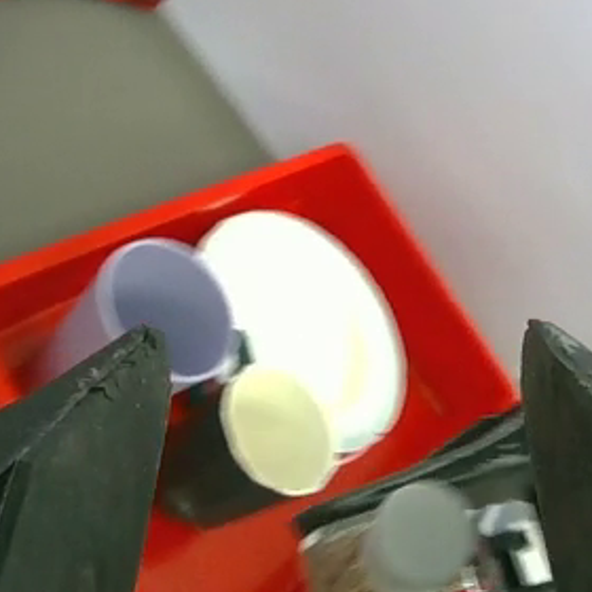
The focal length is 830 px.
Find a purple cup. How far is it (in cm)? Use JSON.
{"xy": [146, 309], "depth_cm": 51.1}
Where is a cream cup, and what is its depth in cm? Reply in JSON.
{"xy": [278, 430], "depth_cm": 52.4}
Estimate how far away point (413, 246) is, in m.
0.760
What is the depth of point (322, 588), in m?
0.154
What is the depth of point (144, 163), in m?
0.698
